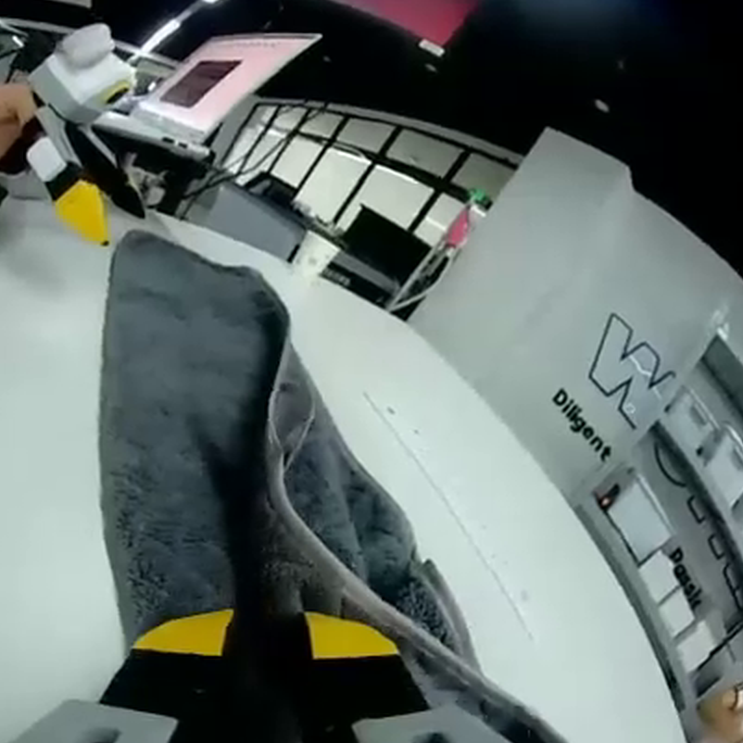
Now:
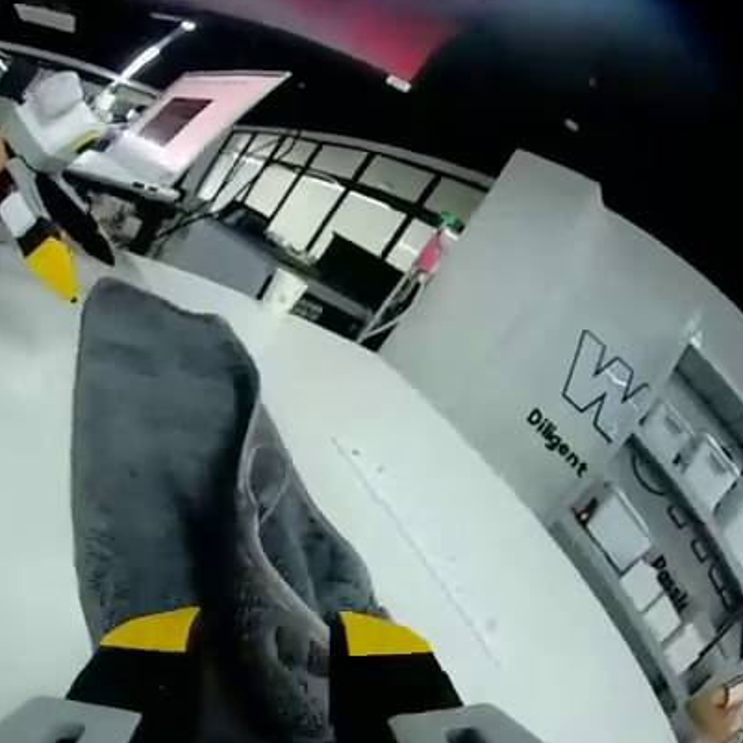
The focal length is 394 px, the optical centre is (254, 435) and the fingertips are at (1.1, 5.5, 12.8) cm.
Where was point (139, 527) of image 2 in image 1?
[171, 464]
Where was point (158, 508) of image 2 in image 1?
[193, 447]
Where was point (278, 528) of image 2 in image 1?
[317, 476]
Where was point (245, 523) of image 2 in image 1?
[270, 469]
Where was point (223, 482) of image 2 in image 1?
[254, 429]
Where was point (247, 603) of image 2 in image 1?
[273, 556]
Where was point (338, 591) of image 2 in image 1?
[381, 543]
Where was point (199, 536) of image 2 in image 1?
[228, 482]
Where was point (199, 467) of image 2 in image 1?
[232, 410]
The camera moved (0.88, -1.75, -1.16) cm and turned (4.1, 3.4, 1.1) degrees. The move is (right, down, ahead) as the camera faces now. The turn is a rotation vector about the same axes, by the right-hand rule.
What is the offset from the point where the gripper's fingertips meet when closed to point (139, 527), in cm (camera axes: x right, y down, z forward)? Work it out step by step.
In image 1: (171, 464)
Lens distortion: too large to triangulate
Estimated depth ≈ 18.4 cm
Right of the camera ≈ -5.6 cm
Down from the camera ≈ 4.5 cm
Offset = (right, down, depth) - fingertips = (-5.6, 4.5, 18.4) - (1.1, 5.5, 12.8) = (-6.7, -1.0, 5.6) cm
Would the fingertips close on that exact spot? no
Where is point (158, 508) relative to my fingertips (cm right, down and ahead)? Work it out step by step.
In image 1: (193, 447)
Lens distortion: small
With the camera's turn undone = (193, 447) rotated by (-4.1, -3.4, -1.1) degrees = (169, 477)
Shift in y = 477 - 508 = -31 px
Pixels from centre = 477 - 435 = 42 px
Depth = (focal length × move down - pixels from centre × move ahead) / shift = (394 × (-1.75) - 42 × (-1.16)) / (-31) = (-689.5 - (-48.72)) / (-31) = -640.78 / (-31) = 20.7 cm
Right of the camera ≈ -5.2 cm
Down from the camera ≈ 3.9 cm
Offset = (right, down, depth) - fingertips = (-5.2, 3.9, 20.7) - (1.1, 5.5, 12.8) = (-6.3, -1.6, 7.9) cm
Would the fingertips close on that exact spot? no
